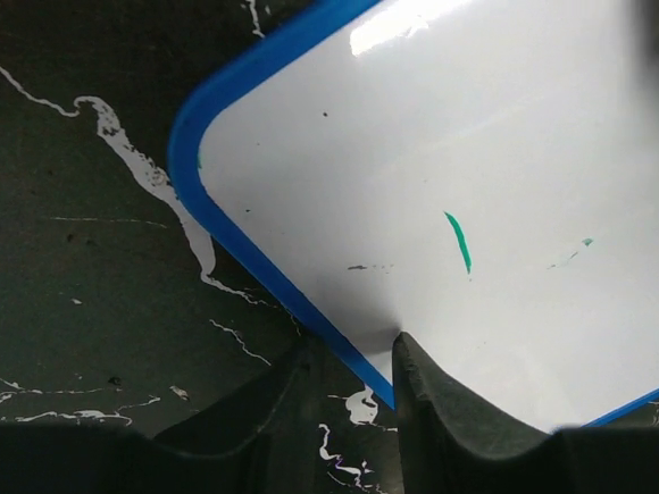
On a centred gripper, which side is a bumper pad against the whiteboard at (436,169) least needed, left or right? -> Left.
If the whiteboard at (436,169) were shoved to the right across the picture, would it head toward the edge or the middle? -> The edge.
